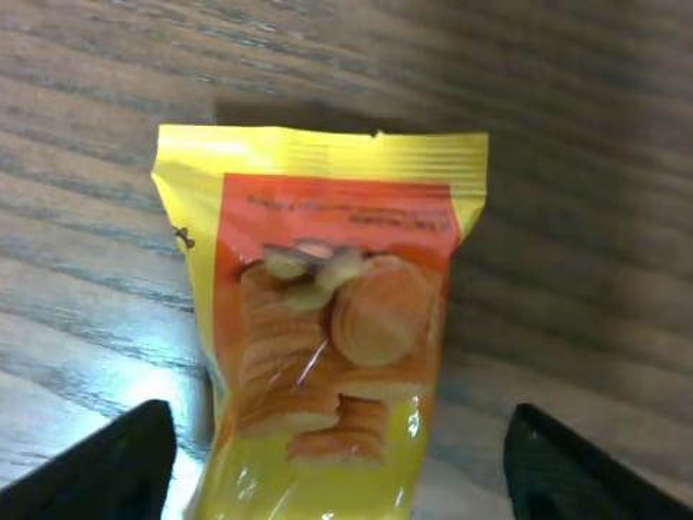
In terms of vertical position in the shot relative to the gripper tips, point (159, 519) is further down.
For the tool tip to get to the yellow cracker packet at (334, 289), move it 0.0 inches to the right, 1.2 inches up and 0.1 inches forward.
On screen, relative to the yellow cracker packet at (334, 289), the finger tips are lower.
